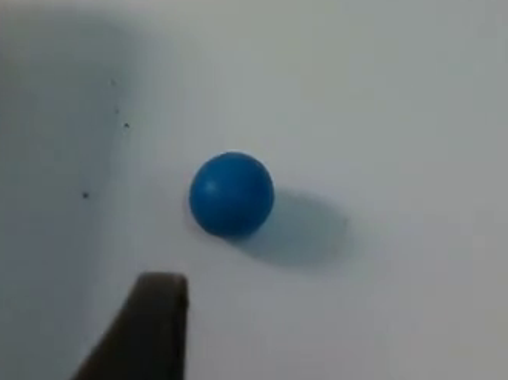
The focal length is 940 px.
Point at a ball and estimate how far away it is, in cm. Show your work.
Pixel: (231, 194)
Endpoints: (212, 234), (251, 155)
Apparent size = sqrt((251 - 212)^2 + (234 - 155)^2) = 88 px
Actual size: about 4.4 cm
Depth = focal length * actual size / apparent size = 940 * 4.4 / 88 = 47.0 cm
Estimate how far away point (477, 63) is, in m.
0.566
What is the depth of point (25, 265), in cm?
47.3
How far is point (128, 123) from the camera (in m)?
0.527
